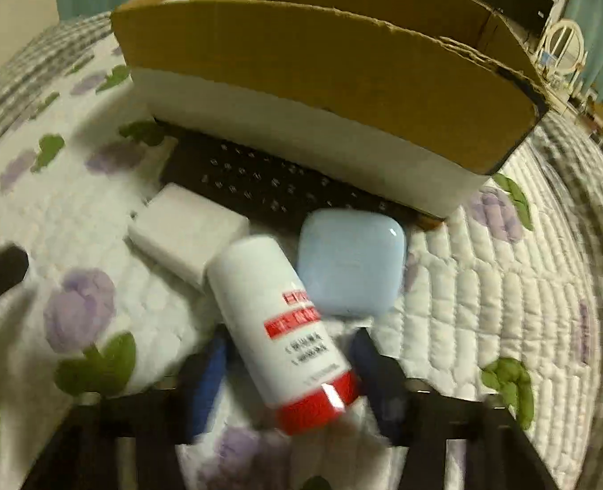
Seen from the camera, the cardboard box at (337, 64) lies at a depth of 85 millimeters.
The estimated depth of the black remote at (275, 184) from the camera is 142 millimeters.
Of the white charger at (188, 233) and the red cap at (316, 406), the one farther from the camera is the white charger.
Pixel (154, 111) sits 152 millimeters from the camera.
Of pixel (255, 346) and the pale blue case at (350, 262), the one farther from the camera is the pale blue case at (350, 262).
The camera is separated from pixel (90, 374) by 86 millimeters.
